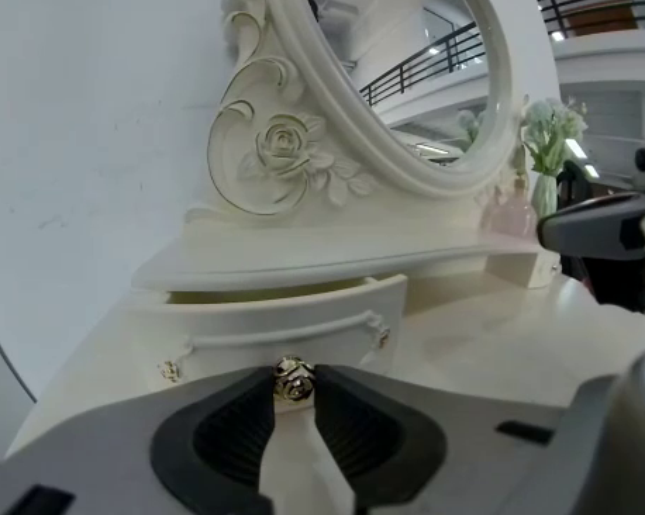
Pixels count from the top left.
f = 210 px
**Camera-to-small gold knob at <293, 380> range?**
3.9 inches

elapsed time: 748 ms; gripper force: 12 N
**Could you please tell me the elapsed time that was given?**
748 ms

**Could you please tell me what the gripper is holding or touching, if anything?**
A round, gold-coloured knob

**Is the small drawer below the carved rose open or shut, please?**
Slightly open

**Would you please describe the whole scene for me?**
A gripper with black jaws is positioned at a cream-coloured dressing table with an ornate, carved mirror frame decorated with a rose and leaves. Pale flowers and a pink vase stand to the right of the mirror. The mirror reflects a bright indoor space with a black-railed balcony.

